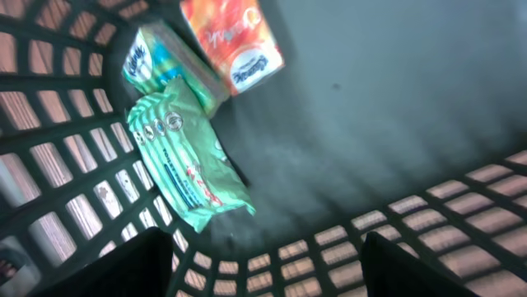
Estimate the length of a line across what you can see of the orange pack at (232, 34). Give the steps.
Real span ≈ 5.2 cm
Edge pixels: (203, 51), (264, 17)
Apparent span = sqrt((264 - 203)^2 + (51 - 17)^2) = 70 px
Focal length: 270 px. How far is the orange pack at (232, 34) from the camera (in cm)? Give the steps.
Depth = focal length * real span / apparent span = 270 * 5.2 / 70 = 20.1 cm
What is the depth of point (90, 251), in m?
0.154
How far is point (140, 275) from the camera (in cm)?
7.8
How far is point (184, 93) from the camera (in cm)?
19.3
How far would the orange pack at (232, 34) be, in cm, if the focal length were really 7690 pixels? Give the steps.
Depth = focal length * real span / apparent span = 7690 * 5.2 / 70 = 571.3 cm
